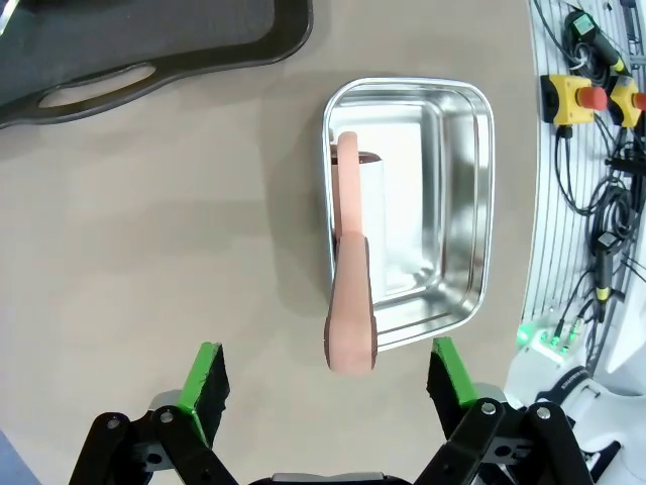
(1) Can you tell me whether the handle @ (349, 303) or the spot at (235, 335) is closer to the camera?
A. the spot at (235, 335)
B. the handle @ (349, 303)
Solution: B
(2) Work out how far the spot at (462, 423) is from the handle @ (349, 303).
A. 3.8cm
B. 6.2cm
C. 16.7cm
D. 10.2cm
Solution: B
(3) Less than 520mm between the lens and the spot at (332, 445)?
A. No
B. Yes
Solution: B
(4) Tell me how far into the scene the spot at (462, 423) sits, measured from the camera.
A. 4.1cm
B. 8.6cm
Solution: B
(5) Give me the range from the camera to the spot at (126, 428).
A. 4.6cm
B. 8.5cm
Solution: B
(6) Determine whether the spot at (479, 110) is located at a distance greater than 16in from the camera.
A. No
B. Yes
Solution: A
